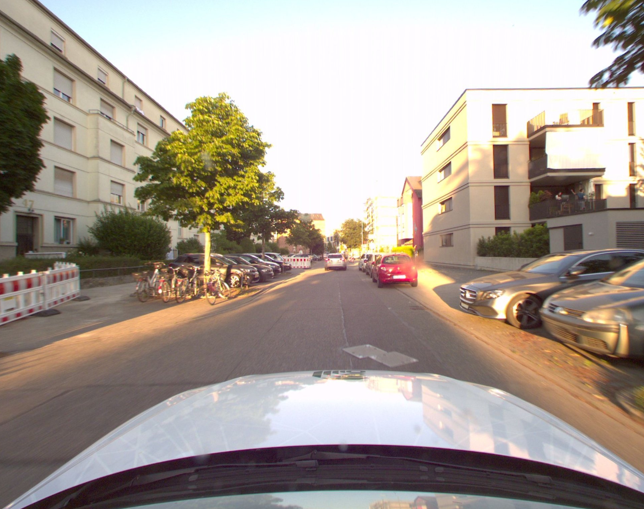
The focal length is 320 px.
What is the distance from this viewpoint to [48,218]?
19838 mm

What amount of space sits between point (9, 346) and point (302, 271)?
2220 centimetres

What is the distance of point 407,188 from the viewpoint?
54.0m

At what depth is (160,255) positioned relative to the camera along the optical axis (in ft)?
75.9

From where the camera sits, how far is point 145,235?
21.5 metres

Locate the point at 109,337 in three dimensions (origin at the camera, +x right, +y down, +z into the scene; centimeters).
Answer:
(-427, 166, 682)

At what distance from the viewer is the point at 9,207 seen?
12.4m

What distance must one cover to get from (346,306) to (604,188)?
2402 cm

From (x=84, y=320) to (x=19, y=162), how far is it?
269 inches

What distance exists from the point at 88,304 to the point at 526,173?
25659 millimetres

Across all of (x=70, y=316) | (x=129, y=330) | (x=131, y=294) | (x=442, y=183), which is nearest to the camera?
(x=129, y=330)

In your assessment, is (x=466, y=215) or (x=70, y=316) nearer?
(x=70, y=316)

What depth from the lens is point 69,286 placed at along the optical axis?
1105 centimetres

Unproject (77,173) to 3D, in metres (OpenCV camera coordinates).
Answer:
(-16.10, -5.28, 22.07)

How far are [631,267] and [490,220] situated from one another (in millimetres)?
18768

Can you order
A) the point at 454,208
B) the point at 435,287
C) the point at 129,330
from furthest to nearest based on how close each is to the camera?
the point at 454,208 > the point at 435,287 > the point at 129,330

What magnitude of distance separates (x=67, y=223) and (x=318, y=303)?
811 inches

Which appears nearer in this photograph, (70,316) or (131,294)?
(70,316)

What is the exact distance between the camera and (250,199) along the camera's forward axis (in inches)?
516

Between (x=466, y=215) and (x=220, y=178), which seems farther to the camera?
(x=466, y=215)

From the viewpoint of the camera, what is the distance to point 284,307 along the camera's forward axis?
9.59m

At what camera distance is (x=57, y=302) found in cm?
929

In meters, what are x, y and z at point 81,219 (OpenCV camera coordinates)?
(-15.99, -2.31, 22.36)
